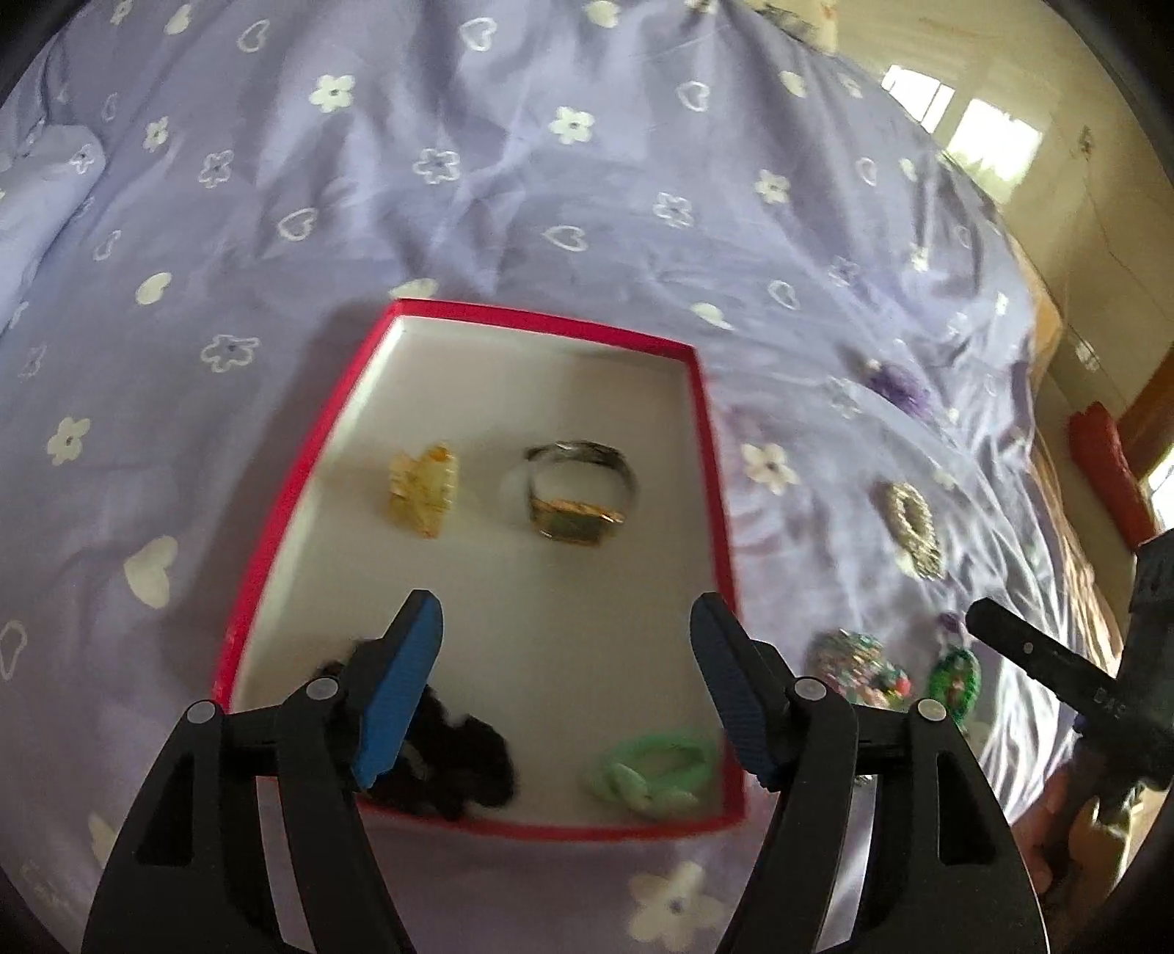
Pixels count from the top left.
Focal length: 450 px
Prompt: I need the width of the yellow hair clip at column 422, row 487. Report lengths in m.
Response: 0.032 meters

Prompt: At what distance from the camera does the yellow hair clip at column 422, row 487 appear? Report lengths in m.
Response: 0.204 meters

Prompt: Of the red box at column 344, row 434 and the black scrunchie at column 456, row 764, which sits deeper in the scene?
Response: the red box

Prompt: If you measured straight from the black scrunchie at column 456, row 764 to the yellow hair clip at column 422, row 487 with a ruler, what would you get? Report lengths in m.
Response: 0.123 meters

